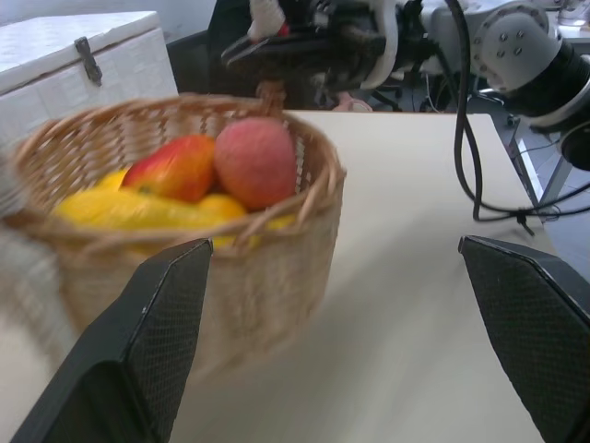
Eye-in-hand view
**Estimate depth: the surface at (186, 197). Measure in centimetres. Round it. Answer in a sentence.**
The distance between the lens and the surface at (186, 197) is 23 cm.

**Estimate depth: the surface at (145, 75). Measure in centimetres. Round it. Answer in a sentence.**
The distance between the lens and the surface at (145, 75) is 52 cm.

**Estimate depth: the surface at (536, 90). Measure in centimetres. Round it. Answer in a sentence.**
The distance between the lens and the surface at (536, 90) is 28 cm.

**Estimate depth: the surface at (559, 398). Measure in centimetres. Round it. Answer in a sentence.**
The distance between the lens and the surface at (559, 398) is 7 cm.

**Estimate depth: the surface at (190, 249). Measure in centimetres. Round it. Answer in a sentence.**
The distance between the lens and the surface at (190, 249) is 9 cm.

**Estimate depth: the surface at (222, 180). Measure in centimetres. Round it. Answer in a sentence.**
The distance between the lens and the surface at (222, 180) is 24 cm.

